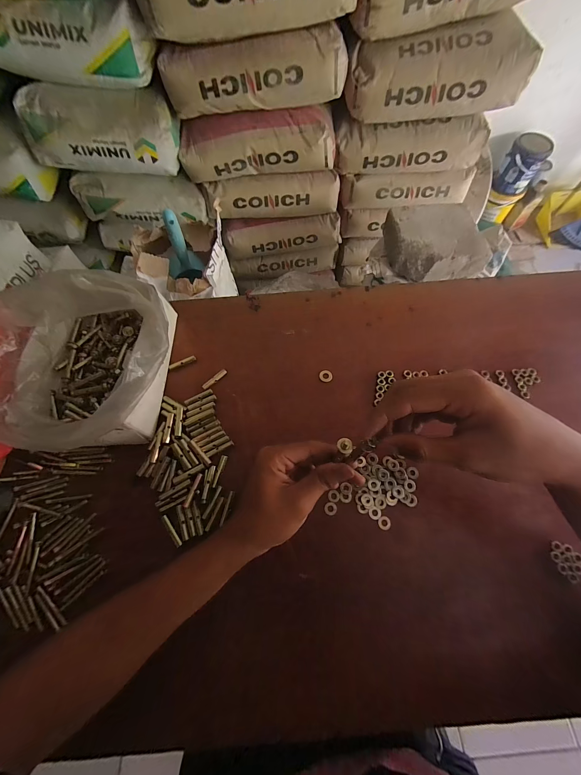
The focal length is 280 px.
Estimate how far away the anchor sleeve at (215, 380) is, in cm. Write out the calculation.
Edges: (202, 389), (226, 370)
True size: about 4.0 cm
Size in pixels = sqrt((226 - 202)^2 + (389 - 370)^2) = 31 px
Depth = focal length * true size / size in pixels = 280 * 4.0 / 31 = 36.1 cm
